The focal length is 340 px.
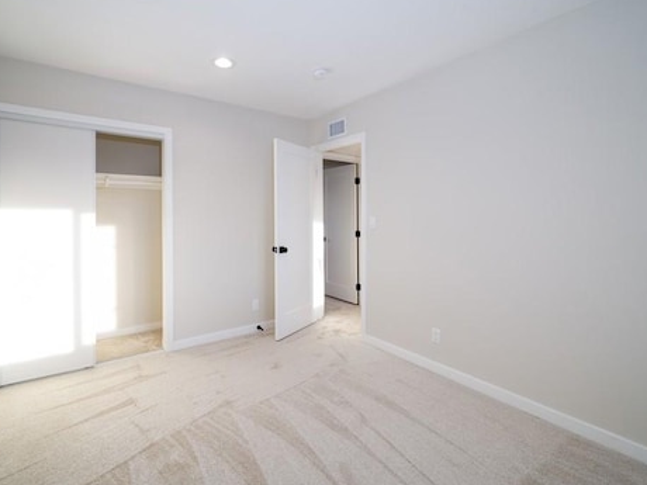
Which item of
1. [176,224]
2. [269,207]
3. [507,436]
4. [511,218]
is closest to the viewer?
[507,436]

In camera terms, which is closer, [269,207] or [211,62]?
[211,62]

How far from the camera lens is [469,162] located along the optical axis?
2.77 m

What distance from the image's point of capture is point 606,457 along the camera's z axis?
2.00 meters

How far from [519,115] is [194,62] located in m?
2.45

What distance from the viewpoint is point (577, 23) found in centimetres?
222

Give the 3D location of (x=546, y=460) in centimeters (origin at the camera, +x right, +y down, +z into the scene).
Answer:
(118, 117, 194)

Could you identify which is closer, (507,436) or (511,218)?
(507,436)

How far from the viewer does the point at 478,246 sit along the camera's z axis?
272cm

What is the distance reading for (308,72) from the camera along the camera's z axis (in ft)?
9.76

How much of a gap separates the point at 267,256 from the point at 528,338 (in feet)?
8.68

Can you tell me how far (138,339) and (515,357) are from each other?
3553 millimetres

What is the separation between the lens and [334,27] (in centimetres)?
232

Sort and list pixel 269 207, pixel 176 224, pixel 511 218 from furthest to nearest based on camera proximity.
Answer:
pixel 269 207 → pixel 176 224 → pixel 511 218

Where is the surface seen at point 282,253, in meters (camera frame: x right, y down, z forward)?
(-0.47, 0.12, 3.66)

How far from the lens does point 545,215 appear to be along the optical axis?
7.79 feet

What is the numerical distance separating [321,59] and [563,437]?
3.04 meters

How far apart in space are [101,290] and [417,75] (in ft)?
12.6

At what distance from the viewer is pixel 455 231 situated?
287cm

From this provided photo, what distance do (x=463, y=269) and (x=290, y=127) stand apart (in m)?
2.62

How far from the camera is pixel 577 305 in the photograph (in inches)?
88.3

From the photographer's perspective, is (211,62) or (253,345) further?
(253,345)

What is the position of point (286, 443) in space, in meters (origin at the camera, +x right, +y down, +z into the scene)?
(-0.22, 1.15, 1.93)
